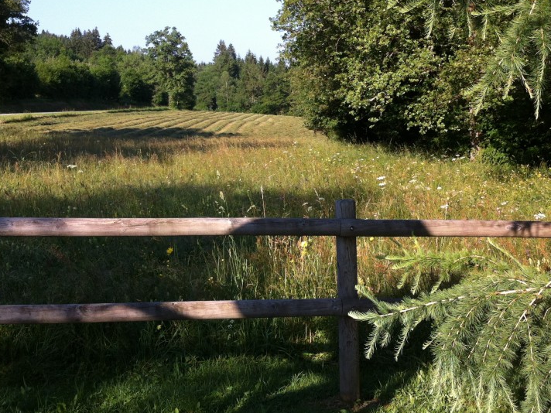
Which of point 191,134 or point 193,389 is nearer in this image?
point 193,389

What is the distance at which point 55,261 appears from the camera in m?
5.99

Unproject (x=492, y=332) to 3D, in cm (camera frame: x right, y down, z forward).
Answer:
(84, 49, 223)

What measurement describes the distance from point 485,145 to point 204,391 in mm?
13485

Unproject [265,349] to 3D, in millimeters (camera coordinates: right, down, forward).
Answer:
(-76, 1141, 4659)

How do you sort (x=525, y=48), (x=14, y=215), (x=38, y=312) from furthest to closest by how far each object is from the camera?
(x=14, y=215), (x=38, y=312), (x=525, y=48)

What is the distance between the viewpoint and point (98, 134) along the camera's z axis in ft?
108

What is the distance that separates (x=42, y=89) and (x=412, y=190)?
240 feet

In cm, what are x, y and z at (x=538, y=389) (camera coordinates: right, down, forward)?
(101, 70, 221)

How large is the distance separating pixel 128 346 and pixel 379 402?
1.99m

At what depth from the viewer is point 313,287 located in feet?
16.7

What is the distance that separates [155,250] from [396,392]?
3255 mm

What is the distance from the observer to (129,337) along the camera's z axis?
4680mm

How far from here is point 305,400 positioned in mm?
3932

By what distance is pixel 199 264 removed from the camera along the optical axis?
5.85 m

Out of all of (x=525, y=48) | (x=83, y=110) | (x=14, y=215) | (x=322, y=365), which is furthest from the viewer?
(x=83, y=110)

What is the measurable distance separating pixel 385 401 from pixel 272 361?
962mm

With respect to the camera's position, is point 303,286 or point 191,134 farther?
point 191,134

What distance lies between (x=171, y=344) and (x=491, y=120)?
12.3 metres

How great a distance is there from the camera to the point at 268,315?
12.1ft

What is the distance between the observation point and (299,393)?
13.2 ft

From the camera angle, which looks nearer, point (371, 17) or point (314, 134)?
point (371, 17)

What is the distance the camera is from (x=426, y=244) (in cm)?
598
